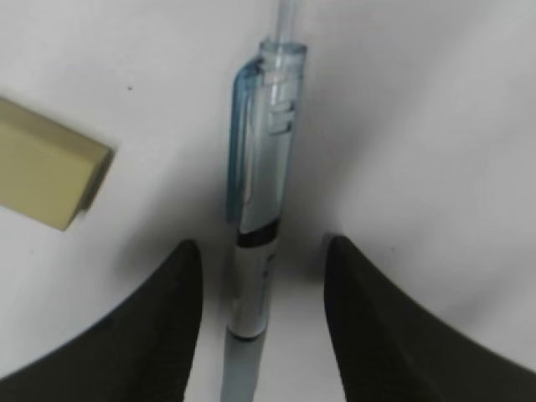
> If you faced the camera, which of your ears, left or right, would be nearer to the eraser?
Right.
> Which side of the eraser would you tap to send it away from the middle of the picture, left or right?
Right.
